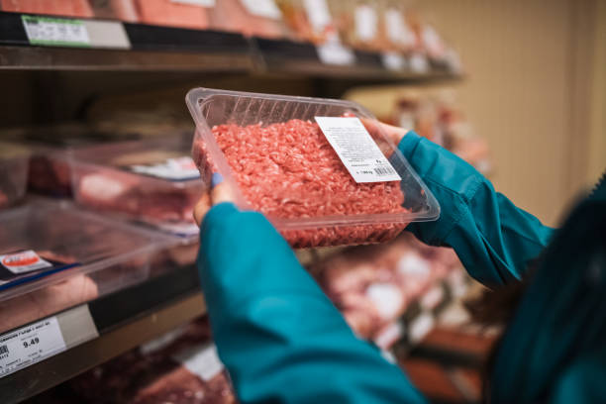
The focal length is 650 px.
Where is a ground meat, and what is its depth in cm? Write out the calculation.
Position in the image: (302, 181)
Endpoints: (197, 142), (399, 231)
Size in pixels = sqrt((399 - 197)^2 + (231 - 142)^2) = 221 px
Physical size: about 18.5 cm
Depth = focal length * physical size / size in pixels = 650 * 18.5 / 221 = 54.4 cm
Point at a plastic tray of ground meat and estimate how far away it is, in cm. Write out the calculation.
Position in the image: (305, 167)
Endpoints: (188, 106), (434, 219)
Size in pixels = sqrt((434 - 188)^2 + (219 - 106)^2) = 271 px
Physical size: about 22.9 cm
Depth = focal length * physical size / size in pixels = 650 * 22.9 / 271 = 54.9 cm
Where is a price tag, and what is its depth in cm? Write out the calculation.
Position in the image: (356, 150)
Endpoints: (325, 117), (387, 180)
Size in pixels = sqrt((387 - 325)^2 + (180 - 117)^2) = 88 px
Physical size: about 7.9 cm
Depth = focal length * physical size / size in pixels = 650 * 7.9 / 88 = 58.4 cm
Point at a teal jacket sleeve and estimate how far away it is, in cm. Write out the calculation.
Position in the image: (473, 217)
Endpoints: (402, 140), (523, 272)
Size in pixels = sqrt((523 - 402)^2 + (272 - 140)^2) = 179 px
Physical size: about 17.1 cm
Depth = focal length * physical size / size in pixels = 650 * 17.1 / 179 = 62.1 cm
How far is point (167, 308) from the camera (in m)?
0.657
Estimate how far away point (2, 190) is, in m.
0.772
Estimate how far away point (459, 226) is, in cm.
60.2
